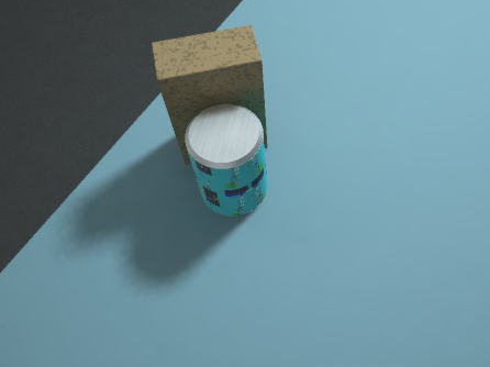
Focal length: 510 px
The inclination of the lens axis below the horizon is 61 degrees.
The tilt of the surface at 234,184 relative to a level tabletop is 90 degrees.
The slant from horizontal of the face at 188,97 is 90 degrees.
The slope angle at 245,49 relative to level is 0 degrees.
